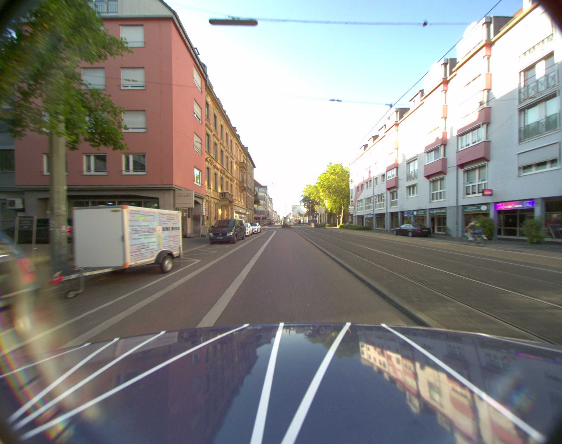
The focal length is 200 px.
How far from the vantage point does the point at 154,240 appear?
604 centimetres

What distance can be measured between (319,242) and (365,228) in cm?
2629

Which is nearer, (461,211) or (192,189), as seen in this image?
(192,189)

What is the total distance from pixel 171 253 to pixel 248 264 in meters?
2.75

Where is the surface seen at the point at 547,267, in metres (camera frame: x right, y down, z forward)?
(12.13, 1.96, 9.01)

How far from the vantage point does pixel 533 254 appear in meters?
12.6

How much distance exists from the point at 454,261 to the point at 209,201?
20.6 metres

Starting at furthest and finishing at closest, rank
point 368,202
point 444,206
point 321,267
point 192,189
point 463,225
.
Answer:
1. point 368,202
2. point 444,206
3. point 463,225
4. point 192,189
5. point 321,267

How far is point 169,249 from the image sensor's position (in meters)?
6.77

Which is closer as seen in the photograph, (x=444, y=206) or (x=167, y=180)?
(x=167, y=180)

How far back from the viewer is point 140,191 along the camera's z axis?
46.3ft

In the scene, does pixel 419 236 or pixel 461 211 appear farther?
pixel 419 236

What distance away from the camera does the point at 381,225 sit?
137ft

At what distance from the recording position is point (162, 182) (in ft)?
45.3

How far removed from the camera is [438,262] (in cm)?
902

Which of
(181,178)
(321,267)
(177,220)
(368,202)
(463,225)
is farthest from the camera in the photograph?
(368,202)

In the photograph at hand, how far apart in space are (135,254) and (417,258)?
1169 centimetres

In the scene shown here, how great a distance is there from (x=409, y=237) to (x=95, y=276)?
2534 centimetres

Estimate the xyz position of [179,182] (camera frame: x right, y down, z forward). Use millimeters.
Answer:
(-7677, -3147, 14749)

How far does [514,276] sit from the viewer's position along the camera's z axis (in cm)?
668

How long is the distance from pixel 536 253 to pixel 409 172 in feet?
54.2

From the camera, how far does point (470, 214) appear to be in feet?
57.9

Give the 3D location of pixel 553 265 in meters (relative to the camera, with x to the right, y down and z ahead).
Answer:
(13.12, 2.00, 9.54)
